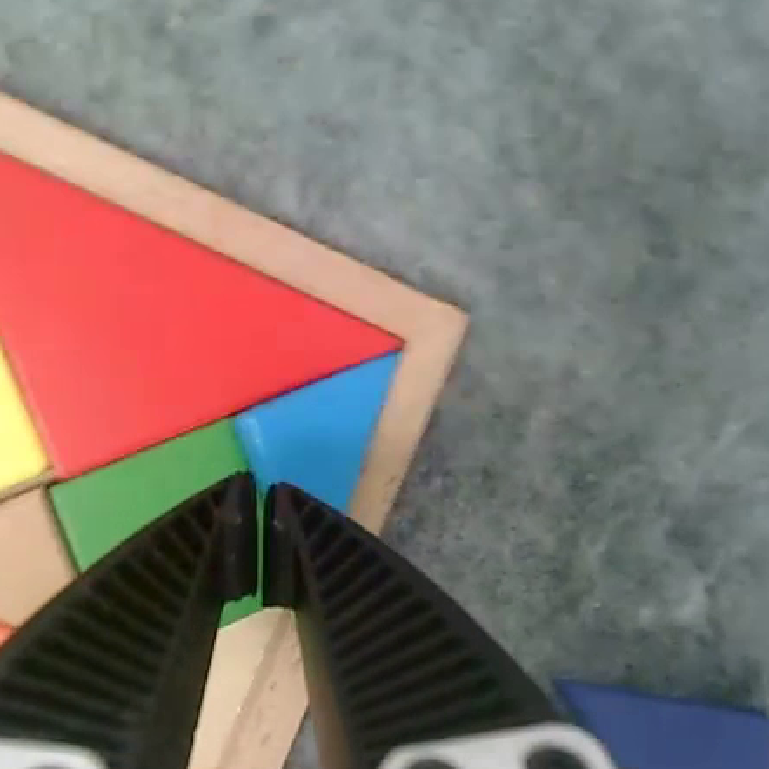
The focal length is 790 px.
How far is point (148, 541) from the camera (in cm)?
10.9
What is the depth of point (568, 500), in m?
0.168
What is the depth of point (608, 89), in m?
0.170
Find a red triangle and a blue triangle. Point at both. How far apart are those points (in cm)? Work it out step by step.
Red triangle: pixel (140, 334), depth ≈ 14.7 cm
Blue triangle: pixel (307, 437), depth ≈ 15.1 cm
Gap in the image plane ≈ 3.7 cm
Depth gap = 15.1 - 14.7 = 0.4 cm
Total distance = √(gap in the image plane² + depth gap²) = √(3.7² + 0.4²) = 3.7 cm
